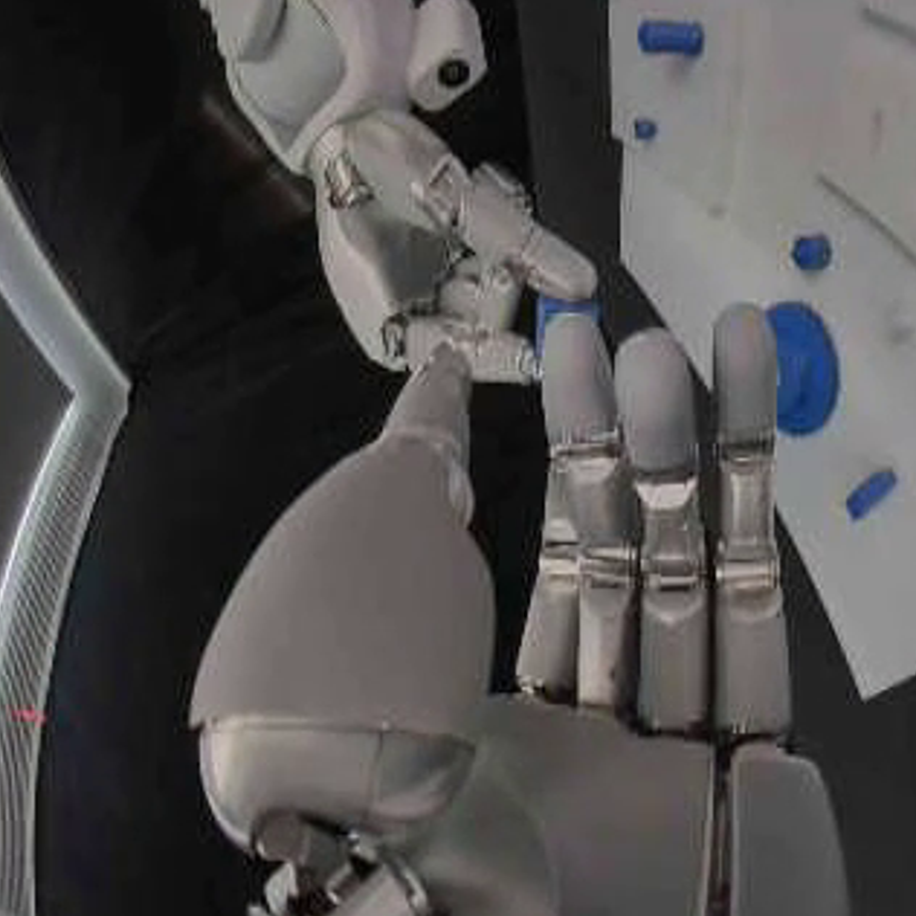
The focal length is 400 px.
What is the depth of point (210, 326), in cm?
142.0
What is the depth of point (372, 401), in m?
0.989
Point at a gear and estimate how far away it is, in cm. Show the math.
Pixel: (795, 366)
Edges: (798, 303), (812, 433)
Apparent span = √((812 − 798)² + (433 − 303)²) = 131 px
True span ≈ 5.7 cm
Distance = focal length × true span ÷ apparent span = 400 × 5.7 ÷ 131 = 17.4 cm
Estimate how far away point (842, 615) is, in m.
0.184
